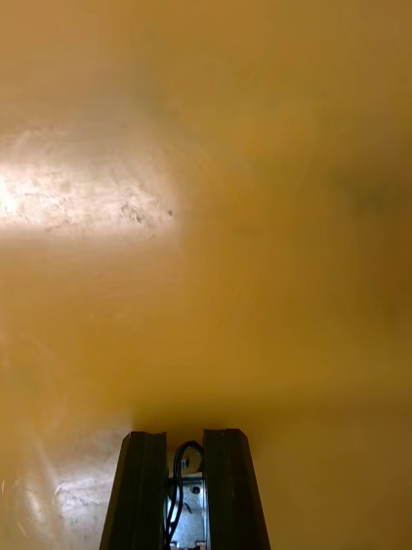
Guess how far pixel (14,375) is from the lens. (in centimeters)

10.1 cm

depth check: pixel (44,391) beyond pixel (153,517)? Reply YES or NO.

YES

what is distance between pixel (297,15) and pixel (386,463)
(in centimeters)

11.6 cm

